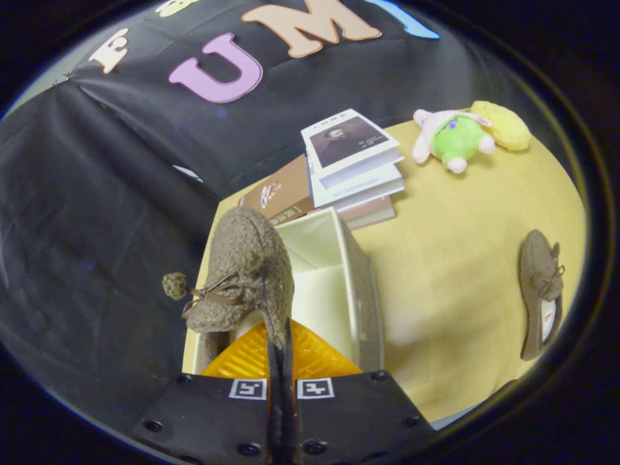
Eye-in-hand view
Which sits further from the lens, the point at (168, 188) or the yellow tabletop at (458, 258)?
[A] the point at (168, 188)
[B] the yellow tabletop at (458, 258)
[A] the point at (168, 188)
I need to know which is nearer the camera, the point at (155, 201) or the point at (132, 196).
[A] the point at (132, 196)
[B] the point at (155, 201)
[A] the point at (132, 196)
Farther one, the point at (156, 223) or the point at (411, 272)?
[A] the point at (156, 223)
[B] the point at (411, 272)
[A] the point at (156, 223)
